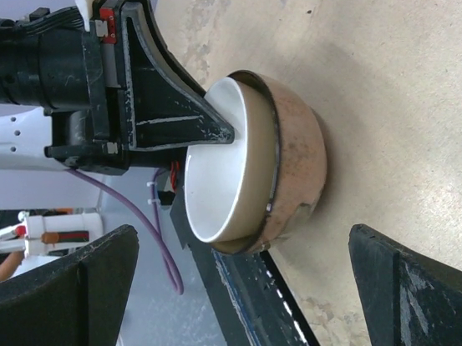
### Fingertips to the larger white bowl at (x=229, y=170): how far? Answer in centimetres. A rough figure will do. Don't use digits.
fourteen centimetres

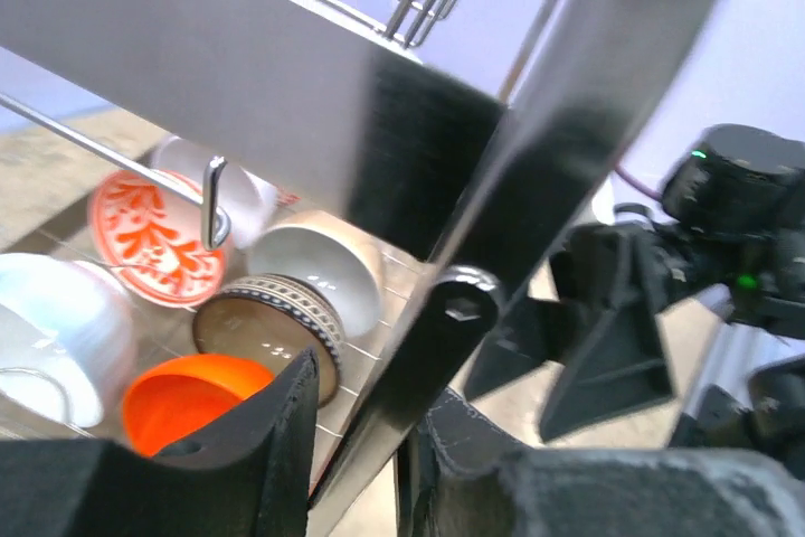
### Fingertips to the orange bowl at (x=179, y=396): how far? Answer in centimetres. A rough figure will do. Don't use digits.
eighteen centimetres

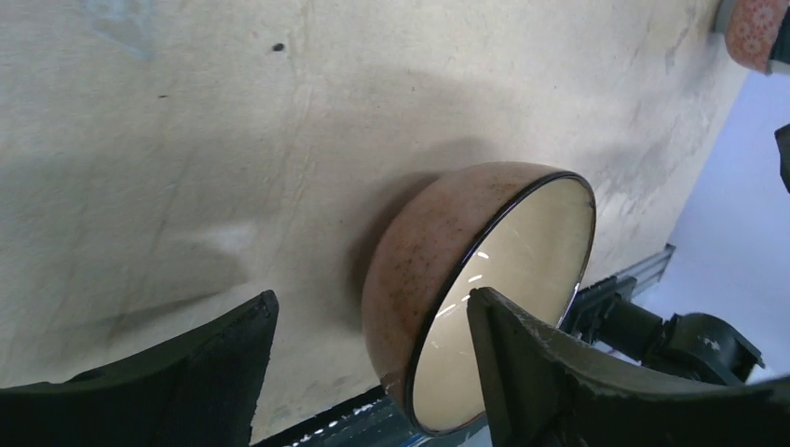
### Fingertips to the bowl at (x=465, y=228): how far? Answer in centimetres. A rough figure will do. Don't use digits.
four centimetres

